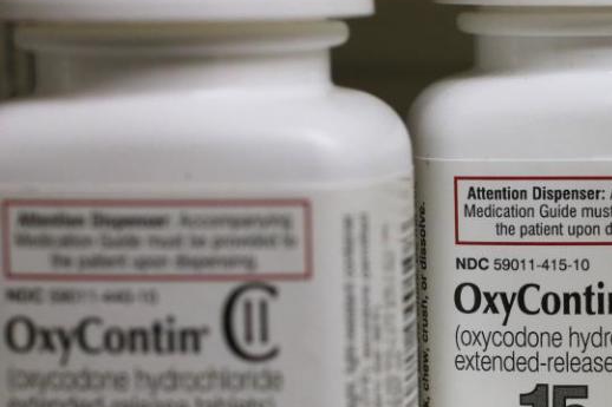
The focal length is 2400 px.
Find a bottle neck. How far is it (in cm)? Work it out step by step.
Position in the image: (180, 57)
Edges: (36, 59), (345, 38)
Size in the image = √((345 − 36)² + (59 − 38)²) = 310 px
Physical size ≈ 3.5 cm
Depth = focal length × physical size / size in the image = 2400 × 3.5 / 310 = 27.1 cm
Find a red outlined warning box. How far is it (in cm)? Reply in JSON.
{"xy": [590, 210], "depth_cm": 28.2}
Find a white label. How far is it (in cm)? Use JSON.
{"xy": [606, 339], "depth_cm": 28.5}
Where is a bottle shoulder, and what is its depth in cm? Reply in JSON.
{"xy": [605, 113], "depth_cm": 28.2}
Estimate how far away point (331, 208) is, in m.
0.265
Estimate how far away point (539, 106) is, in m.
0.282
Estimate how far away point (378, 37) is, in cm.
36.6
